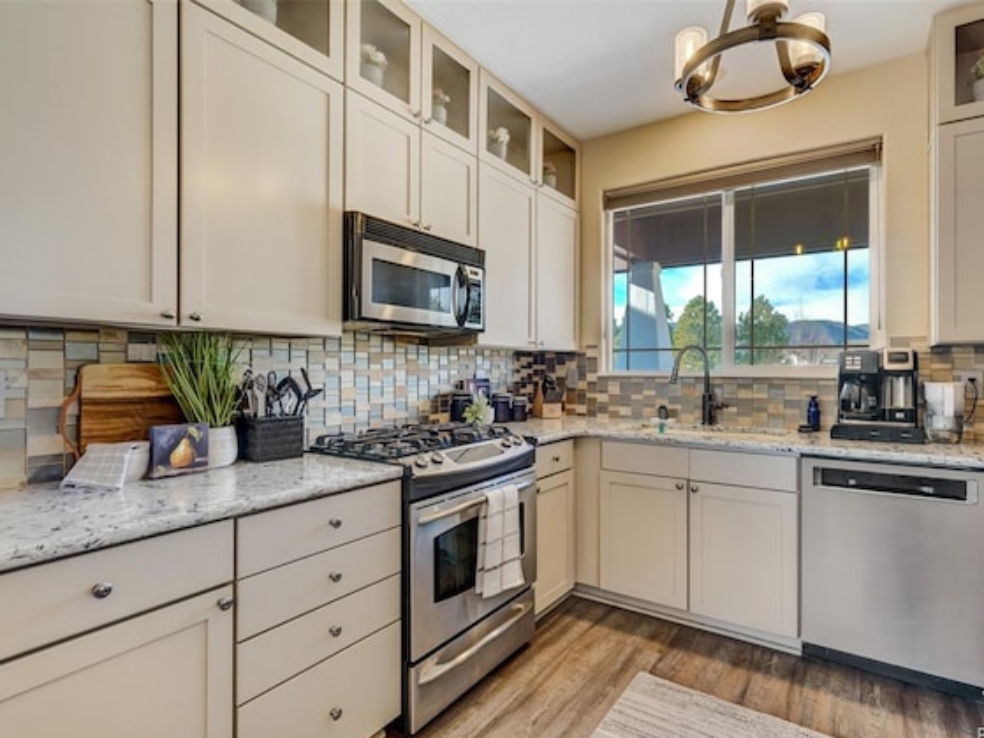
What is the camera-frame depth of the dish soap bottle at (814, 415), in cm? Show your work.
Edge pixels: (814, 395), (813, 431)
Actual span parallel to the image plane ≈ 18.3 cm
Apparent span = √((814 - 813)² + (431 - 395)²) = 36 px
Focal length ≈ 520 px
Depth = focal length × actual span / apparent span = 520 × 18.3 / 36 = 264.3 cm
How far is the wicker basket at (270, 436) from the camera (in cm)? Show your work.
Edge pixels: (237, 437), (304, 437)
Actual span parallel to the image plane ≈ 23.1 cm
Apparent span = 304 - 237 = 67 px
Depth = focal length × actual span / apparent span = 520 × 23.1 / 67 = 179.3 cm
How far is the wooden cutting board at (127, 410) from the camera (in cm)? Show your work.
Edge pixels: (58, 417), (182, 417)
Actual span parallel to the image plane ≈ 37.3 cm
Apparent span = 182 - 58 = 124 px
Depth = focal length × actual span / apparent span = 520 × 37.3 / 124 = 156.4 cm
